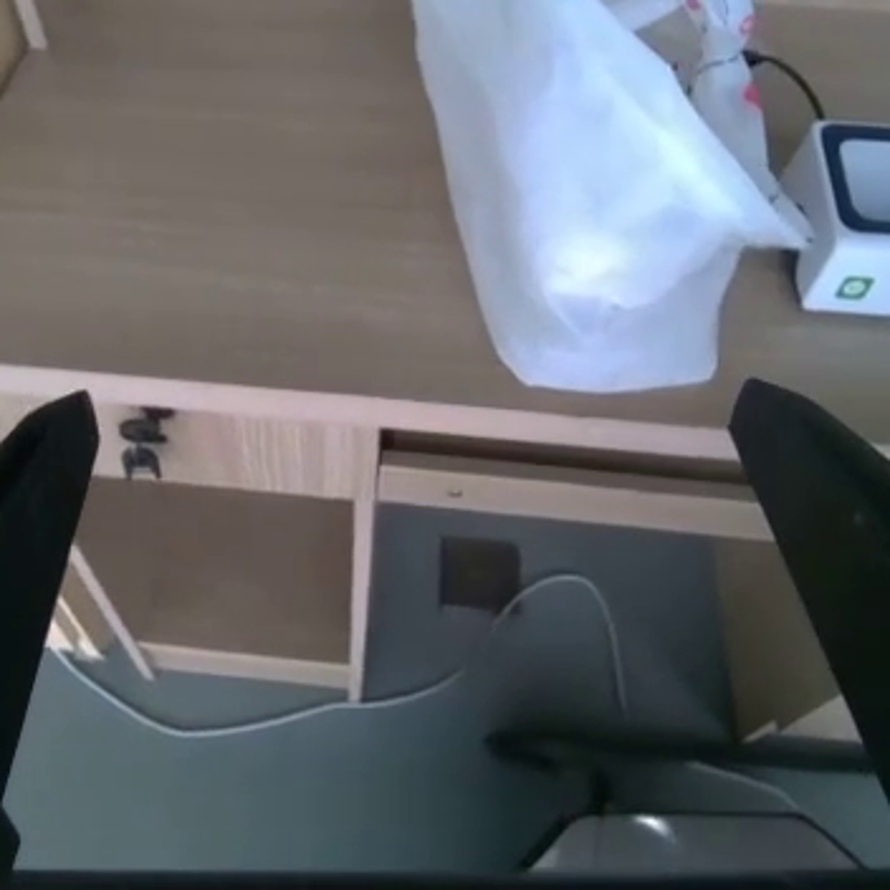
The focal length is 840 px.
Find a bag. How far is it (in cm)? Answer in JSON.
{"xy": [613, 183], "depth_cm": 38.2}
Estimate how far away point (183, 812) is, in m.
1.031
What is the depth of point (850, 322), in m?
0.533
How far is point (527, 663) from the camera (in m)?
1.130
